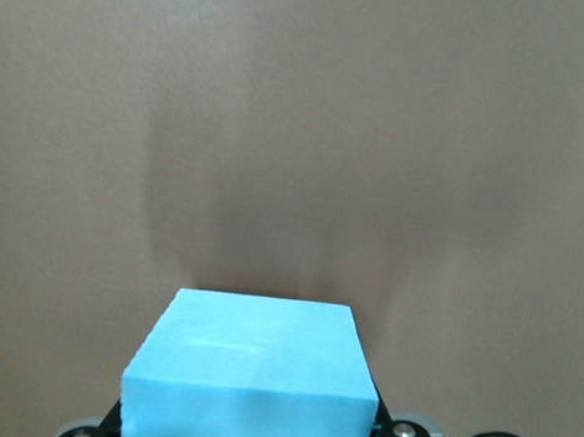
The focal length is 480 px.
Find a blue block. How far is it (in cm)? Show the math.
Pixel: (249, 396)
Edges: (122, 397), (377, 397)
Size in pixels = 377 - 122 = 255 px
Physical size ≈ 5.9 cm
Distance from the camera = focal length · physical size / size in pixels = 480 · 5.9 / 255 = 11.1 cm
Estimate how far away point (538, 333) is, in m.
0.185
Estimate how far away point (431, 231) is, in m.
0.177
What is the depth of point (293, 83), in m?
0.166
